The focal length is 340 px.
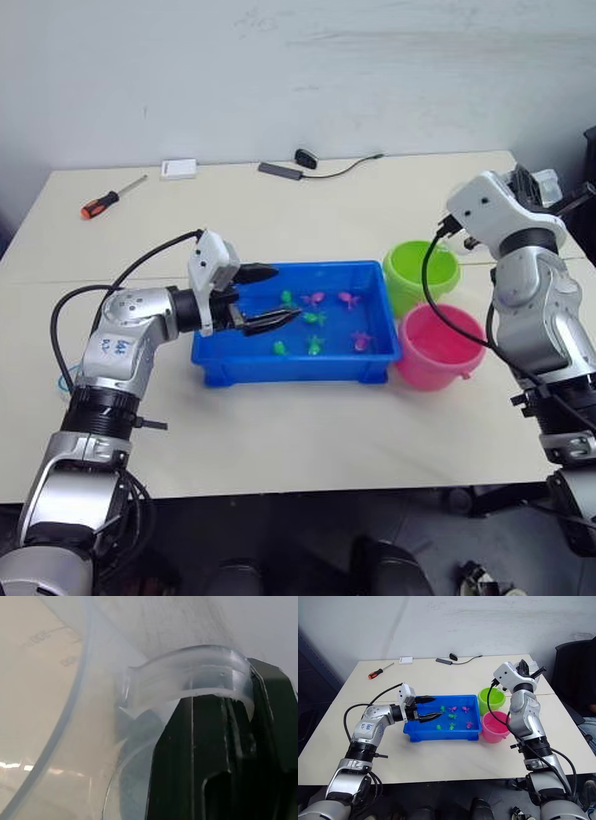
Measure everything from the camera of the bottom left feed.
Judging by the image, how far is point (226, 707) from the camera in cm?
6.7

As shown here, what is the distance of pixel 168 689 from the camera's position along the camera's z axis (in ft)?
0.25

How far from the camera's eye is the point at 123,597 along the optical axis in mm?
613

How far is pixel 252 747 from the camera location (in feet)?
0.21

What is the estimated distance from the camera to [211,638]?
70.6cm

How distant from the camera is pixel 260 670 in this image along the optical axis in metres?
0.07

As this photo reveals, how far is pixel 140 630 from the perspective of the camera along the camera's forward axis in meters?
0.67

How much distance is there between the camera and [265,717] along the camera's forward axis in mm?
63

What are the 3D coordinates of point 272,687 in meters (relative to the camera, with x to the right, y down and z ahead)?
(0.026, -0.004, 0.068)

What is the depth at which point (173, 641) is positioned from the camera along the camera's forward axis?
0.70 meters
